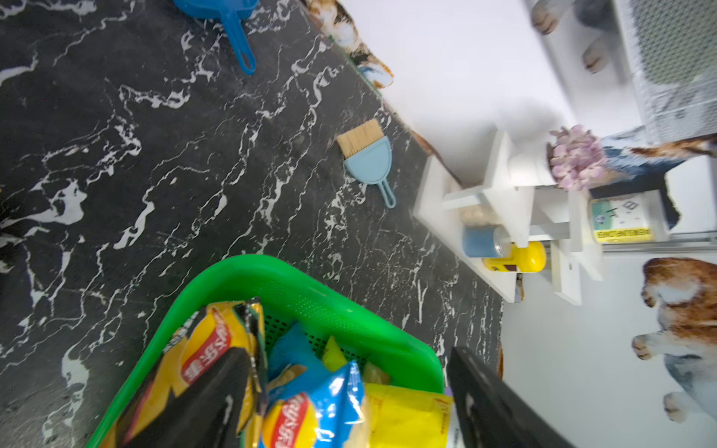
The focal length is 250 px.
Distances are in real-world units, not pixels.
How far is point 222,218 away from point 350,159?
22.4 centimetres

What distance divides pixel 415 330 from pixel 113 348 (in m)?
0.440

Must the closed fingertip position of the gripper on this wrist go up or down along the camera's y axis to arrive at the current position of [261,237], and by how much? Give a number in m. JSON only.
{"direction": "up", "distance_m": 0.027}

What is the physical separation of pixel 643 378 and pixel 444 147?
603mm

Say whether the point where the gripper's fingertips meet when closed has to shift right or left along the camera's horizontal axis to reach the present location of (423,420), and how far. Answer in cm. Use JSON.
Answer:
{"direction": "right", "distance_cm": 7.1}

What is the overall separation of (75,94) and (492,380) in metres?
0.388

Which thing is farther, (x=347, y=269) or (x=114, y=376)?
(x=347, y=269)

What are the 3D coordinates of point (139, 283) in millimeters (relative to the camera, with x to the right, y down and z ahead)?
(-215, 62, 255)

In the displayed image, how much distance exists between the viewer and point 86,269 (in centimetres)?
23.4

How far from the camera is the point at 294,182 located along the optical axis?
371 mm

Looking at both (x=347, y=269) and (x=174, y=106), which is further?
(x=347, y=269)

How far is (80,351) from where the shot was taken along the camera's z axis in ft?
0.740

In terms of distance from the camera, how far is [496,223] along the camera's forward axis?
0.560 metres

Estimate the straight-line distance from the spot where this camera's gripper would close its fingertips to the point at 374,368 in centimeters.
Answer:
32.0

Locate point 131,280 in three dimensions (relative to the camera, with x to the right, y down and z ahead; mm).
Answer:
(-221, 58, 252)

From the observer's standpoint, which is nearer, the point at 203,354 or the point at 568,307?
the point at 203,354

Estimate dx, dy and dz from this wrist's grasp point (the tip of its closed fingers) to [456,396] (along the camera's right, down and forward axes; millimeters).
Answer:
(38, 9, -6)

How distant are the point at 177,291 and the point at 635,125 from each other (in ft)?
2.336

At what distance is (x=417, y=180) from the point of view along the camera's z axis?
54.8 centimetres

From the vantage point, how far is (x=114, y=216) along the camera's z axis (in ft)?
0.821

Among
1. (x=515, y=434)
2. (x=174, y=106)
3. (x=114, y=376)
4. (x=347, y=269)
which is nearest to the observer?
(x=515, y=434)

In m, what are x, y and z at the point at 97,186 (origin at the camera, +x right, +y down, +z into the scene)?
(-0.248, -0.030, 0.245)

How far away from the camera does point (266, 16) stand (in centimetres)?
37.9

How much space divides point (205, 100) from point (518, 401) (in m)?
0.382

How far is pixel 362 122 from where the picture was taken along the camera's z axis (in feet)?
1.542

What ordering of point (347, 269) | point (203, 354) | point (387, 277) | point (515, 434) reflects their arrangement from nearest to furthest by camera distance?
point (515, 434) → point (203, 354) → point (347, 269) → point (387, 277)

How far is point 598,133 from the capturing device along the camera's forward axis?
446mm
